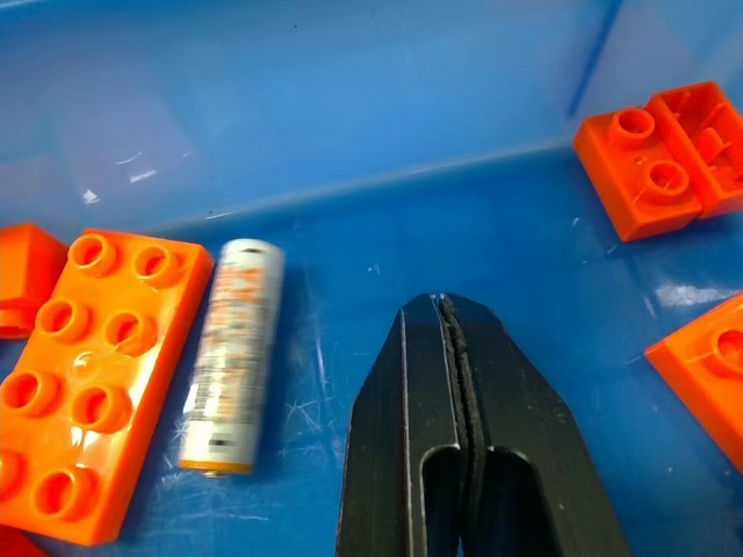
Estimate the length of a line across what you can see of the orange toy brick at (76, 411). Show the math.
True size ≈ 6.3 cm
Edges: (34, 532), (139, 235)
Size in the image = √((139 − 34)² + (532 − 235)²) = 315 px
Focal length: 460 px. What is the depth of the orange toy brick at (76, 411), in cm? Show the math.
Distance = focal length × true size / size in the image = 460 × 6.3 / 315 = 9.2 cm
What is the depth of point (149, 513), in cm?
9.4
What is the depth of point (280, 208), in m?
0.116
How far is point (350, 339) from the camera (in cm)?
10.6
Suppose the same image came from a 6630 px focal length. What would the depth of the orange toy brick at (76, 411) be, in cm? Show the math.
Distance = focal length × true size / size in the image = 6630 × 6.3 / 315 = 132.6 cm
